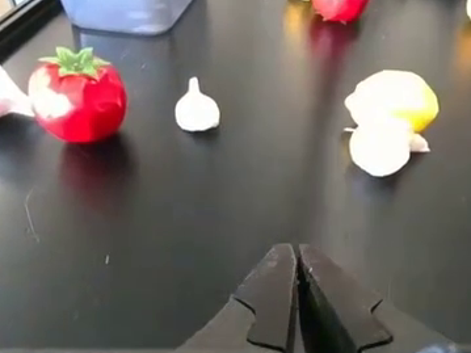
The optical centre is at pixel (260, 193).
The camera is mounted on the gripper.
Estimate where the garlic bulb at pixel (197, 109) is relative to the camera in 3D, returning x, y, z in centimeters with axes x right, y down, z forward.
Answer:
-5.0, -6.6, 34.1
